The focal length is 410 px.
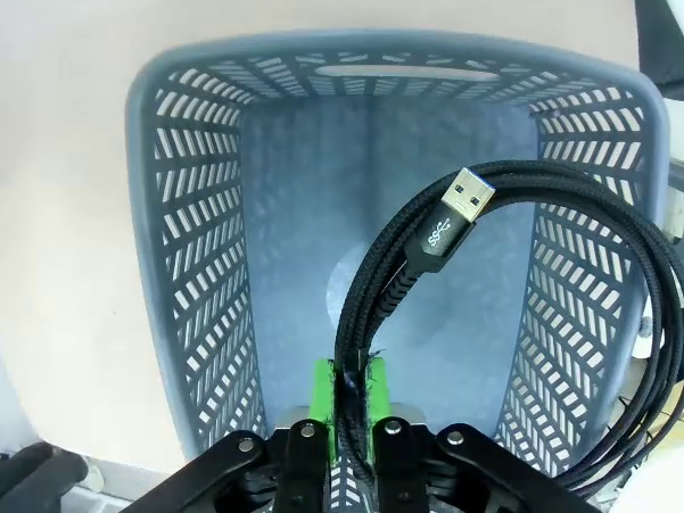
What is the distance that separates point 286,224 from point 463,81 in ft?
0.486

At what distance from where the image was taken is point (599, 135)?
178 millimetres

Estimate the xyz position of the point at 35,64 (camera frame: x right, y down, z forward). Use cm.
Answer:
(-25.0, -15.9, 24.3)

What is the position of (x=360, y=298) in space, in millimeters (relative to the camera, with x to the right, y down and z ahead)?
(6, 13, 130)

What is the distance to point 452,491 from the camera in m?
0.093

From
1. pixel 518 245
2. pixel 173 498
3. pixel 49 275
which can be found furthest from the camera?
pixel 49 275

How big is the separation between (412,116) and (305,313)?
0.507ft

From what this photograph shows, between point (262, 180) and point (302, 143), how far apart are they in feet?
0.116

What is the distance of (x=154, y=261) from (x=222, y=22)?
179mm

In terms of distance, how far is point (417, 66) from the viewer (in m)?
0.154

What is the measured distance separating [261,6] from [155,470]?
1.407 feet

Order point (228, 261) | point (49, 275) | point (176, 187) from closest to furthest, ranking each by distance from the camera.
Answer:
1. point (176, 187)
2. point (228, 261)
3. point (49, 275)

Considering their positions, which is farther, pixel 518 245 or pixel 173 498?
pixel 518 245

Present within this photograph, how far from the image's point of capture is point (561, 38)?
23.0cm

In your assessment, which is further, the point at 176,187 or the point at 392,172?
the point at 392,172

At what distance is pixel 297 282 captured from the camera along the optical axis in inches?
11.27

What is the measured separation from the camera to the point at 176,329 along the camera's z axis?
0.174 m

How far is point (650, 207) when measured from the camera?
0.460ft

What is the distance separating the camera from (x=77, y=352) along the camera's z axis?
1.040 ft

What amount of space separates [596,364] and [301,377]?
0.213 metres

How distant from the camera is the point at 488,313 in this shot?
0.288 metres

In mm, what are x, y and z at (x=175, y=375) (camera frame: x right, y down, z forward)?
(-76, 54, 173)

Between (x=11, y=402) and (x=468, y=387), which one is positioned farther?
(x=11, y=402)
